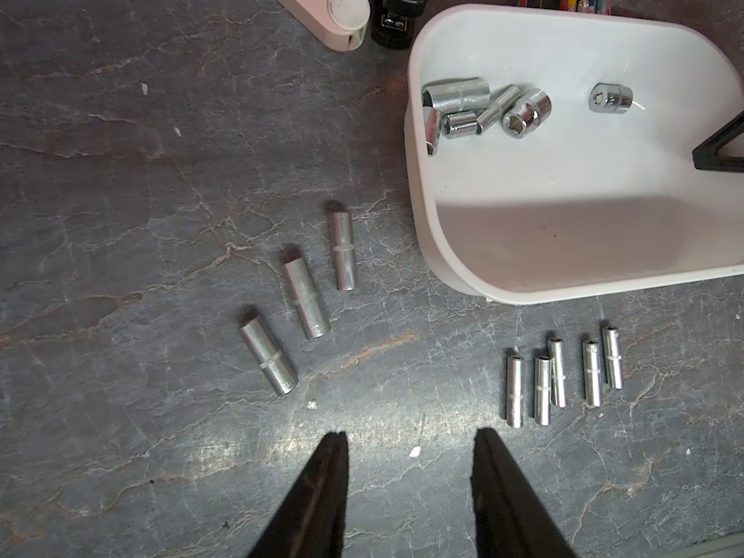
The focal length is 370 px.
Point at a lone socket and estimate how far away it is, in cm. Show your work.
Pixel: (611, 97)
Edge pixels: (589, 96), (632, 101)
Size in pixels = √((632 − 589)² + (101 − 96)²) = 43 px
Physical size ≈ 3.6 cm
Depth = focal length × physical size ÷ size in pixels = 370 × 3.6 ÷ 43 = 31.0 cm
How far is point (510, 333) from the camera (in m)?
0.28
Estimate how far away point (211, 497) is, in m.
0.23
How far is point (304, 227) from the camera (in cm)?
24.6
